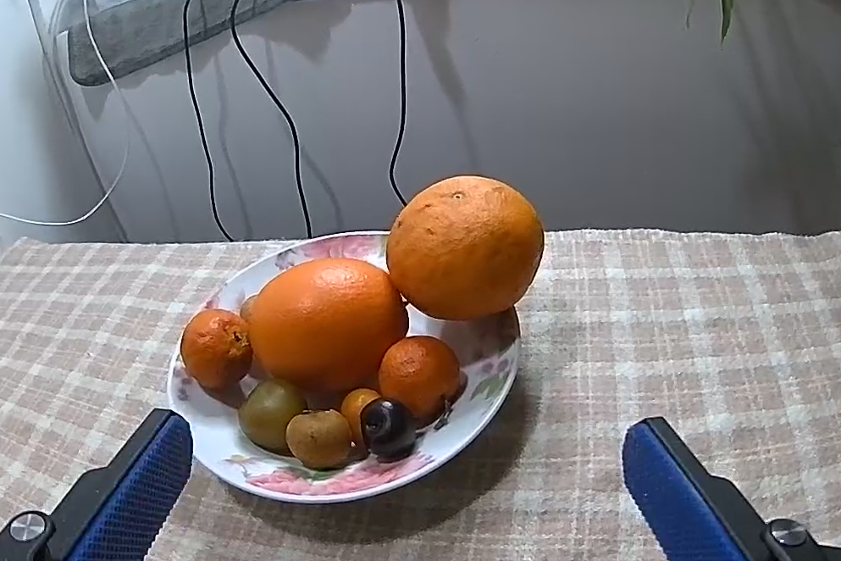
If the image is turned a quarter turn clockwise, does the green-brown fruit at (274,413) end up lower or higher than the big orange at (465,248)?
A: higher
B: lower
A
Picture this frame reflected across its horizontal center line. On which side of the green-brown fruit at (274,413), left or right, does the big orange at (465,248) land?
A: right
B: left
A
